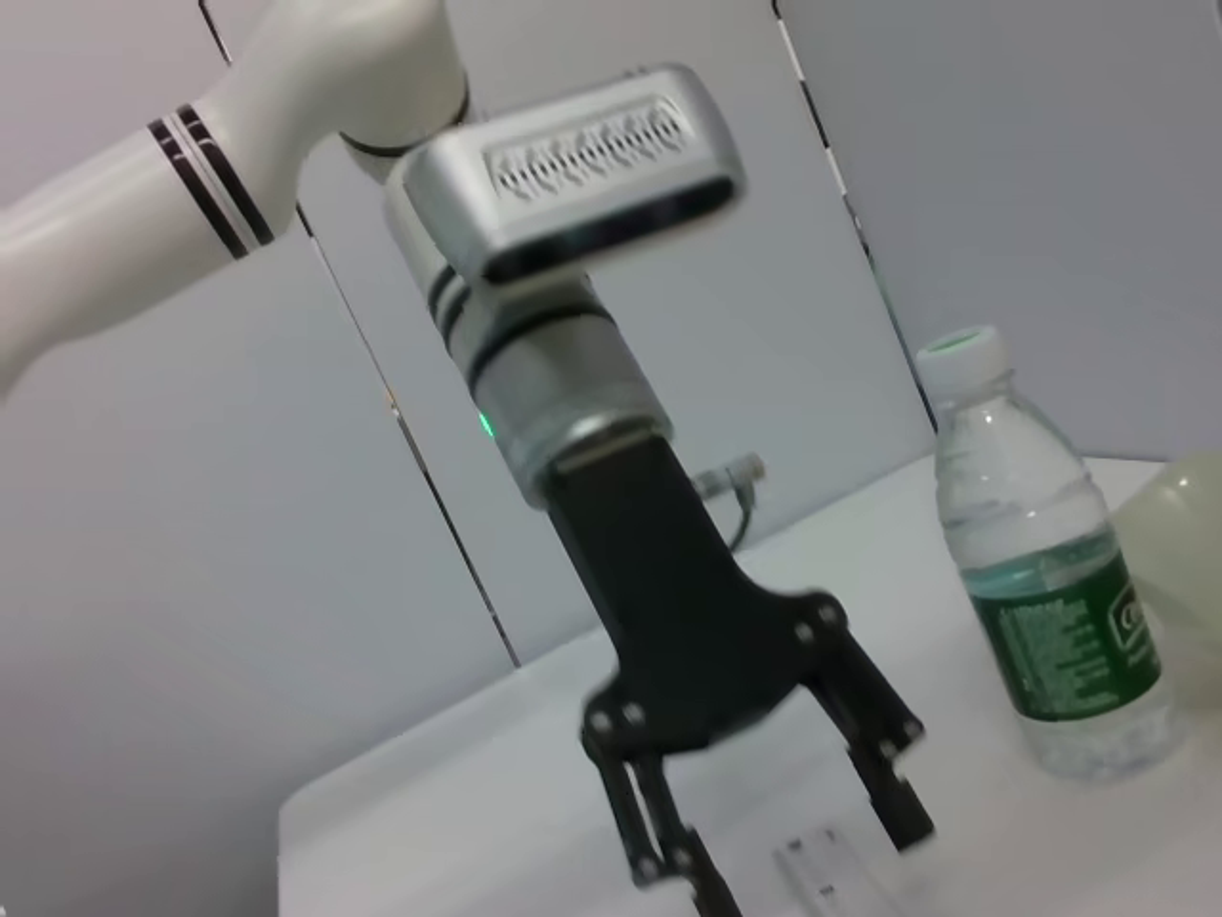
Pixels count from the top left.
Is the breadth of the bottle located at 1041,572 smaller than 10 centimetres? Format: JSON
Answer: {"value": true}
